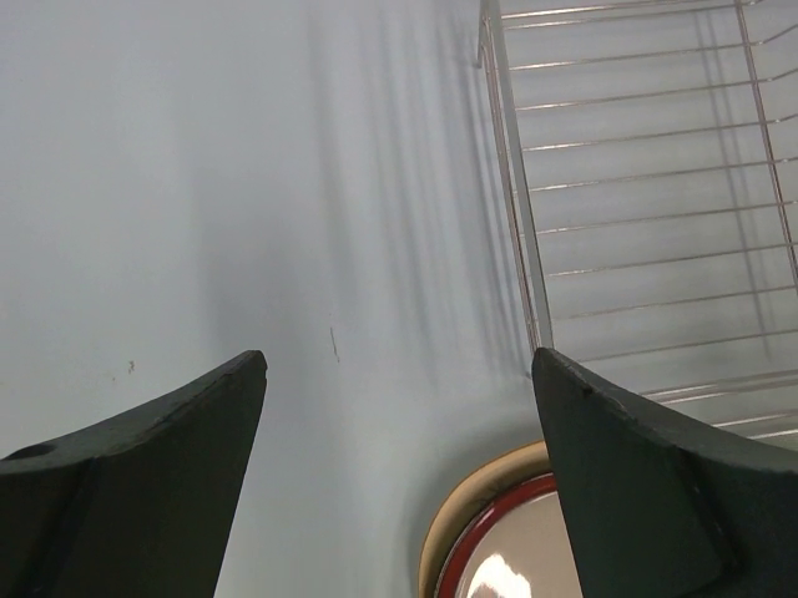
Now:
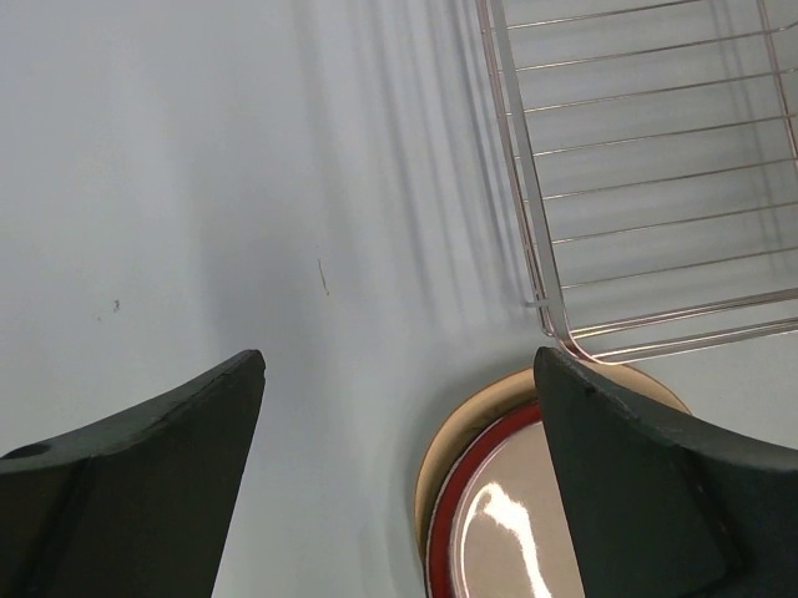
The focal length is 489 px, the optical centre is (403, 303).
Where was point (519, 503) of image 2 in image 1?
[521, 576]
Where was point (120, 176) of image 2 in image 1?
[141, 239]
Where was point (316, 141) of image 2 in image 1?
[333, 212]
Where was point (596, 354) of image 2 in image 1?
hidden
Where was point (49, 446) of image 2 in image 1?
on the gripper
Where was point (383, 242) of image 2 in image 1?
[394, 313]
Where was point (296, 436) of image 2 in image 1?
[302, 501]
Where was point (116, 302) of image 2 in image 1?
[131, 363]
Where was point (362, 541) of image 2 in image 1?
out of view
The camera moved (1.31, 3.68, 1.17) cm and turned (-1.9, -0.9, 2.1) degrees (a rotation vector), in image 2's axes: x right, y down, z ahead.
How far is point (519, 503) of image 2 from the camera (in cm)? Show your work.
Same point in image 1: (521, 576)
Lens distortion: small
Without the rotation = (521, 576) rotated by (1.9, 0.9, -2.1) degrees = (537, 552)
Disparity in y = 552 - 503 = 49 px
Pixels from centre = 552 - 303 = 249 px
Depth = (focal length * move down - pixels from centre * move ahead) / disparity = (489 * 3.68 - 249 * 1.17) / 49 = (1799.52 - 291.33) / 49 = 1508.19 / 49 = 30.8 cm
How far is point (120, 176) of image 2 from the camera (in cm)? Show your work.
Same point in image 1: (141, 239)
Lens distortion: small
Without the rotation = (141, 239) rotated by (1.9, 0.9, -2.1) degrees = (147, 233)
Disparity in y = 233 - 176 = 57 px
Pixels from centre = 233 - 303 = -70 px
Depth = (focal length * move down - pixels from centre * move ahead) / disparity = (489 * 3.68 - (-70) * 1.17) / 57 = (1799.52 - (-81.9)) / 57 = 1881.42 / 57 = 33.0 cm
